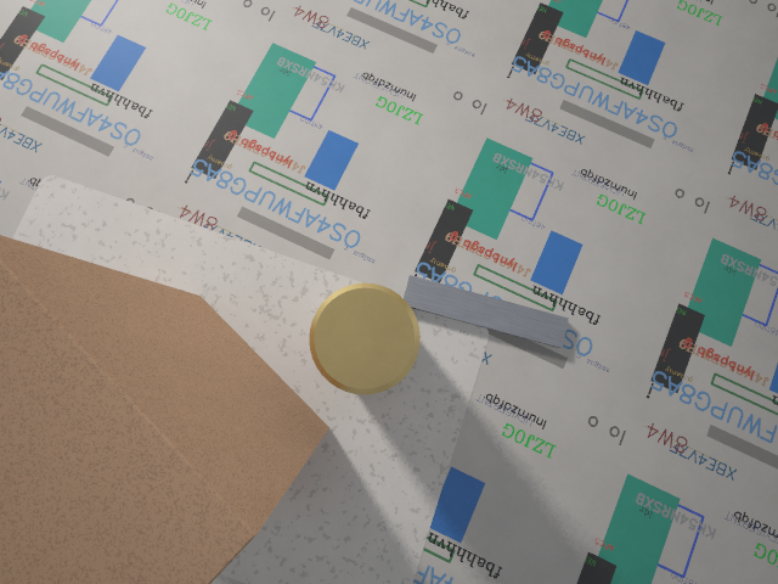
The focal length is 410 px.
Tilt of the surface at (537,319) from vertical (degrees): 90
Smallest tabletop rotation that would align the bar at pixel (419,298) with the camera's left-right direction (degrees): 15
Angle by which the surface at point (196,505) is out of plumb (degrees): 90
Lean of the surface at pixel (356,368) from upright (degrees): 90
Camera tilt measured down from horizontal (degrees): 82
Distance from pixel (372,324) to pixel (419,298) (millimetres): 114
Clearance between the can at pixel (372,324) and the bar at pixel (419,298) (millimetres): 8
